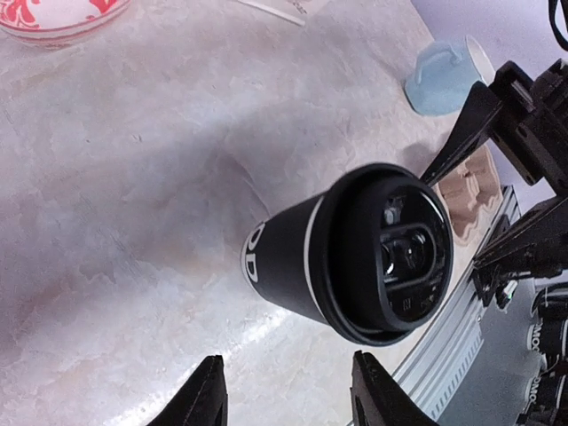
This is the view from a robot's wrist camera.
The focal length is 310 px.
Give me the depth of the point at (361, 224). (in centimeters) That's 12.0 cm.
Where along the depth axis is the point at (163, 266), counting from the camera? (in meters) 0.192 m, roughly.
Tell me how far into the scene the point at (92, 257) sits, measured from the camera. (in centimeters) 16.9 cm, roughly.
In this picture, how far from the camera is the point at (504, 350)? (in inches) 17.3 in, roughly.
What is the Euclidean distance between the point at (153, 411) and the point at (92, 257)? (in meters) roughly 0.109 m
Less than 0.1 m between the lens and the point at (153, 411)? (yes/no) No.
